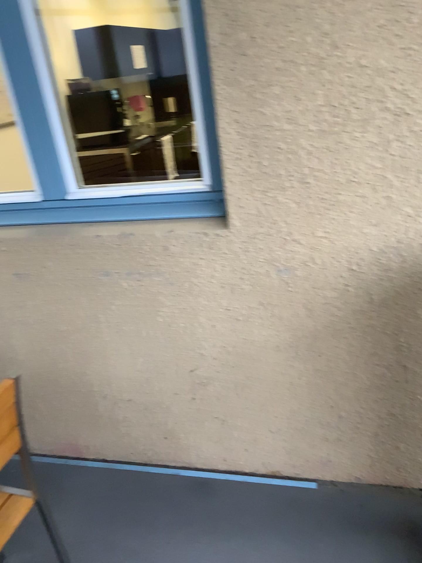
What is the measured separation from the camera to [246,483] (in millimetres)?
1748

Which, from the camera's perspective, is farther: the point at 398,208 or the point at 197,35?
the point at 197,35

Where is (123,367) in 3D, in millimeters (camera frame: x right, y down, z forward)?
(-323, 341, 1732)

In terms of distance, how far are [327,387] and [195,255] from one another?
0.62 metres

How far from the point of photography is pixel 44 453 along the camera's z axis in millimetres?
2037

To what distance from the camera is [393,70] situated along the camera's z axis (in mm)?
1109

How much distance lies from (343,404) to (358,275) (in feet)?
1.58

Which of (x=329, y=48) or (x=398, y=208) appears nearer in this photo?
(x=329, y=48)

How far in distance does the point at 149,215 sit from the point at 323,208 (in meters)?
0.56

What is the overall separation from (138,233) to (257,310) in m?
0.45

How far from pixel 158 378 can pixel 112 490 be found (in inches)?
19.6

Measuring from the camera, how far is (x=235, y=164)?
1.30 m

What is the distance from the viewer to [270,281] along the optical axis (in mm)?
1432

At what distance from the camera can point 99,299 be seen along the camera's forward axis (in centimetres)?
163

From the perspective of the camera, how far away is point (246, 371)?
5.25 ft

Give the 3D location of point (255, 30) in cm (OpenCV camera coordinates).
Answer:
(11, -60, 115)

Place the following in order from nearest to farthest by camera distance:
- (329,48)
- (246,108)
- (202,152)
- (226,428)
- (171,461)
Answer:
(329,48) → (246,108) → (202,152) → (226,428) → (171,461)

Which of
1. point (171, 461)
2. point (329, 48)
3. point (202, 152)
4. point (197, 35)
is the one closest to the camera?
point (329, 48)

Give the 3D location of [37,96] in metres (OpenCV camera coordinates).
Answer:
(-0.57, -0.59, 1.53)

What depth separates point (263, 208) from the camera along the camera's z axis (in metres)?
1.34

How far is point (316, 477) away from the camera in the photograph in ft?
5.61

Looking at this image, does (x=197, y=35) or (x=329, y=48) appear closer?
(x=329, y=48)

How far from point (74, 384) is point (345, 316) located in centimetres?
107
